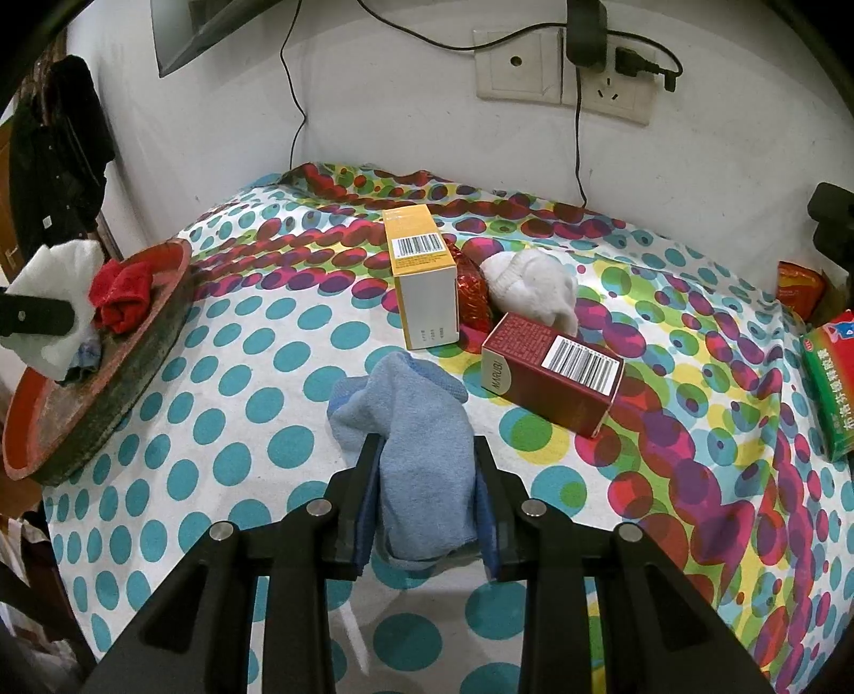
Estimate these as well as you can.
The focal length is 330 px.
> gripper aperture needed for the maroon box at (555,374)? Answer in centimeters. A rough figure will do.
4 cm
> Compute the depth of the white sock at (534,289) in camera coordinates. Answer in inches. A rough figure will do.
6 in
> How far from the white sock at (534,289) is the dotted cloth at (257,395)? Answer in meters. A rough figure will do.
0.16 m
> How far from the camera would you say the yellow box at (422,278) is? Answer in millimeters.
149 mm
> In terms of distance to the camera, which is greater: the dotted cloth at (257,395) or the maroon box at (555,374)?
The dotted cloth
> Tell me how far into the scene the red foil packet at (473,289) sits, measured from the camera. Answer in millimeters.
178 mm
